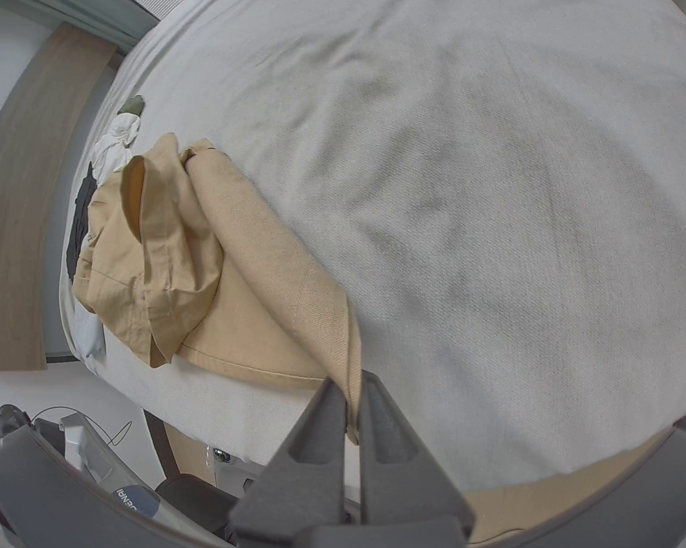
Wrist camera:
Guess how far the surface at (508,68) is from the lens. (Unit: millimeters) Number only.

111

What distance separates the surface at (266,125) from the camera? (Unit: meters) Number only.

0.195

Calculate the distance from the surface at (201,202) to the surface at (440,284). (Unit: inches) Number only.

7.4

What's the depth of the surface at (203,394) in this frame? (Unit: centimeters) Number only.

21.1

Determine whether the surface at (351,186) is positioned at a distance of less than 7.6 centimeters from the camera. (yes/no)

no

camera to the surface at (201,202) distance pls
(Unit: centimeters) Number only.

16.6

